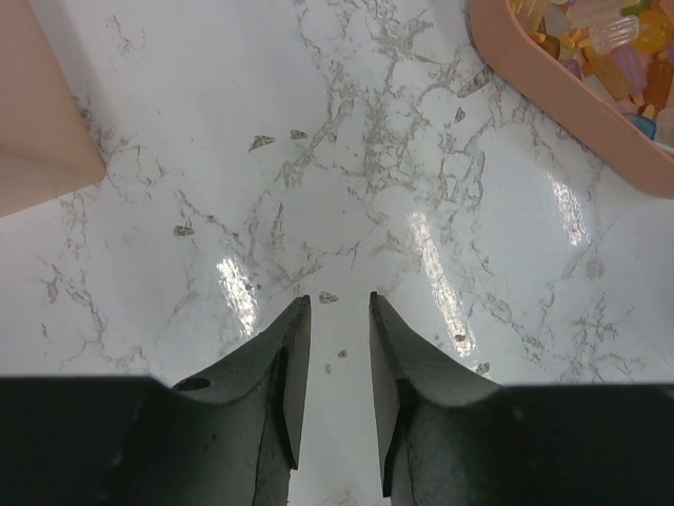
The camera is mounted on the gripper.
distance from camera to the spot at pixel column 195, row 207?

About 219 millimetres

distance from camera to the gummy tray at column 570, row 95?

About 207 millimetres

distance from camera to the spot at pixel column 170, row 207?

About 217 millimetres

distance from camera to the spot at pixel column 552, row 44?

About 200 millimetres

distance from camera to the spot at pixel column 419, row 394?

About 64 millimetres

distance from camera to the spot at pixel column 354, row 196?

About 230 millimetres

